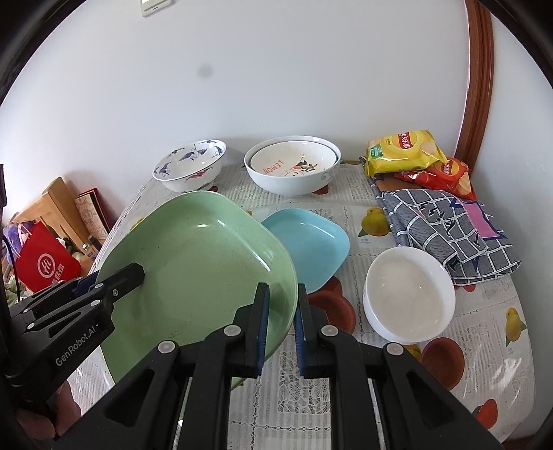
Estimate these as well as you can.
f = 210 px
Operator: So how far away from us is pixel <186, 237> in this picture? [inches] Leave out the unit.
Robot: 6.5
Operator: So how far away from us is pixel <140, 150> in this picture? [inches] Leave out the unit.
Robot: 19.9
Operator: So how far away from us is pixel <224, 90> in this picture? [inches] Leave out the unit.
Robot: 16.1
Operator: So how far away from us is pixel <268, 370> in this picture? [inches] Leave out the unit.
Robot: 8.4
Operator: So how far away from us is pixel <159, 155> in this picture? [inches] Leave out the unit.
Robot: 20.6
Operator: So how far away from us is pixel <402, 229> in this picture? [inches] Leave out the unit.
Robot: 11.8
